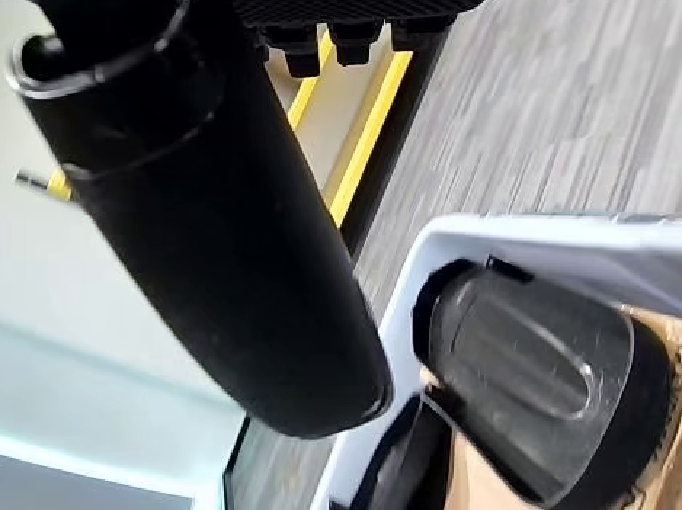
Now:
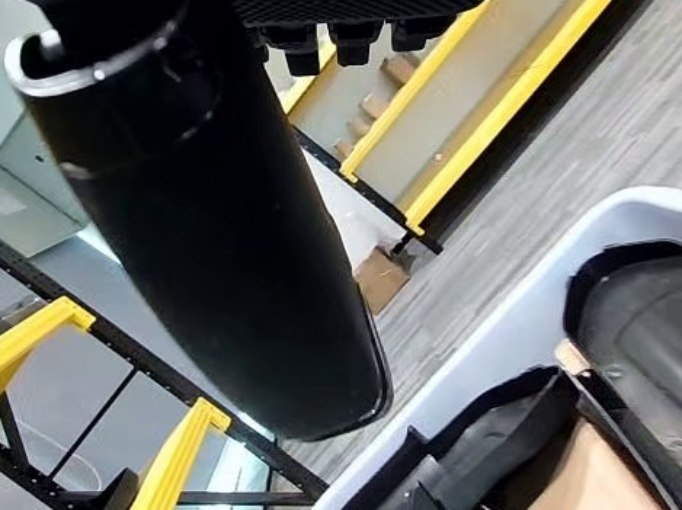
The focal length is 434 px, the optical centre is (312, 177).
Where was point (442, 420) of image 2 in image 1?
[355, 477]
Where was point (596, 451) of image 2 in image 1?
[469, 449]
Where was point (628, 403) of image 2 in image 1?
[467, 399]
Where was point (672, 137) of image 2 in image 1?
[481, 159]
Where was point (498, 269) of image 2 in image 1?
hidden
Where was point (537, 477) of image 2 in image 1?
[434, 494]
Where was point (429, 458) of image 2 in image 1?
out of view
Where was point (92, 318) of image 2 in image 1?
out of view
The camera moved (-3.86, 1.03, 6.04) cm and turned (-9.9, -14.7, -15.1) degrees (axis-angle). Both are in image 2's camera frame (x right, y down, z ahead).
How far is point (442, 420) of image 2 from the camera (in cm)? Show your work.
In image 1: (355, 477)
Lens distortion: small
Without the rotation = (355, 477) rotated by (9.9, 14.7, 15.1) degrees = (394, 400)
Shift in x = 394 - 442 = -48 px
Pixels from centre = 394 - 312 = 82 px
Depth = (focal length * move right - pixels from centre * move ahead) / shift = (434 * (-3.86) - 82 * 6.04) / (-48) = (-1675.24 - 495.28) / (-48) = -2170.52 / (-48) = 45.2 cm
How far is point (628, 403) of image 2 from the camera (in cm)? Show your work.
In image 1: (467, 399)
Lens distortion: small
Without the rotation = (467, 399) rotated by (9.9, 14.7, 15.1) degrees = (528, 378)
Shift in x = 528 - 628 = -100 px
Pixels from centre = 528 - 312 = 216 px
Depth = (focal length * move right - pixels from centre * move ahead) / shift = (434 * (-3.86) - 216 * 6.04) / (-100) = (-1675.24 - 1304.64) / (-100) = -2979.88 / (-100) = 29.8 cm
